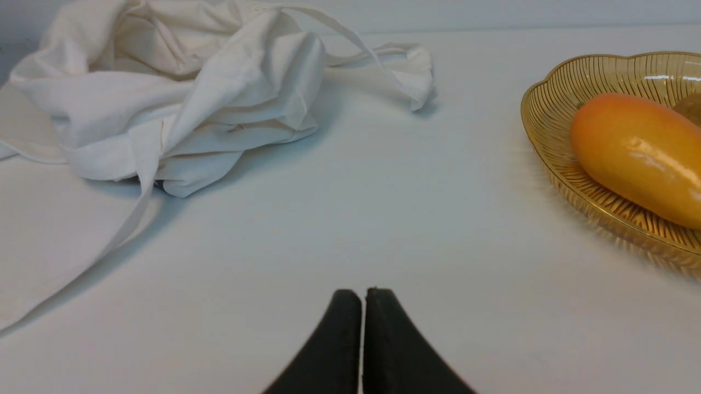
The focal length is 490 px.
[request] In this picture, how far from the camera is the surface at x=417, y=106, in cm? Number only.
[reply] 42.6
[request] Is the surface at x=289, y=293 in excess of 60 cm from the lens?
[reply] no
[request] depth from camera for the surface at x=613, y=247
Use cm. Number only.
[reply] 31.6
[request] Estimate the camera's range to the surface at x=84, y=300. Use cm. Number only.
[reply] 28.2
[request] Estimate the distance from the camera to the surface at x=15, y=31. Use cm. Number only.
[reply] 54.4
[request] Which one is deeper in the image, the surface at x=81, y=113 or the surface at x=469, y=17?
[reply] surface at x=469, y=17
